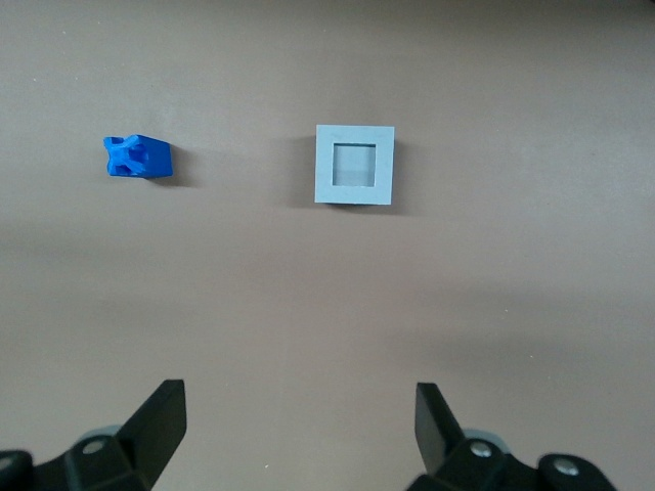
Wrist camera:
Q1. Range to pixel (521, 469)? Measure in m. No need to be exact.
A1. 0.10 meters

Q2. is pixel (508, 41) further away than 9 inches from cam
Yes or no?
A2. yes

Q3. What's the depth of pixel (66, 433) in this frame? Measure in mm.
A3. 611 millimeters

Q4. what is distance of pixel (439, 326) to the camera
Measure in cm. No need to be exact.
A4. 57 centimeters

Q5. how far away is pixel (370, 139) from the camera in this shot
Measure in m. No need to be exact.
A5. 0.46 meters

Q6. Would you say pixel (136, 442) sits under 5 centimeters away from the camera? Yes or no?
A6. no

